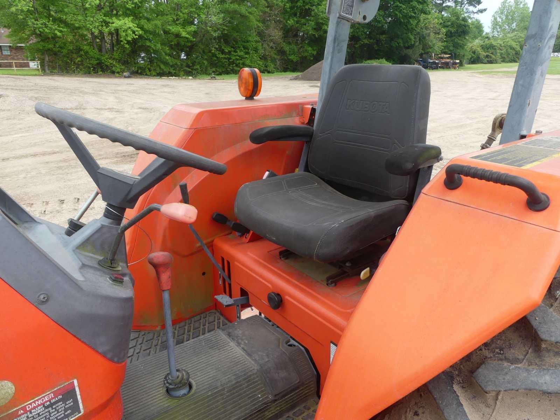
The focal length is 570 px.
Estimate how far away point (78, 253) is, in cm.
121.2
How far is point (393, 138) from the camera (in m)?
1.910
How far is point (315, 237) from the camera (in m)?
1.556
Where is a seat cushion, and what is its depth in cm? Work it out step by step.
Position in the image: (316, 215)
Edge pixels: (235, 204), (401, 224)
Apparent size = sqrt((401 - 235)**2 + (224 - 204)**2) = 167 px
True size ~ 49.1 cm
Distance from the camera = focal length * true size / apparent size = 570 * 49.1 / 167 = 167.6 cm
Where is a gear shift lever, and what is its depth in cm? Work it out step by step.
Position in the image: (165, 282)
Edge pixels: (159, 252), (178, 397)
Apparent size = sqrt((178 - 159)**2 + (397 - 252)**2) = 146 px
True size ~ 34.1 cm
Distance from the camera = focal length * true size / apparent size = 570 * 34.1 / 146 = 133.1 cm
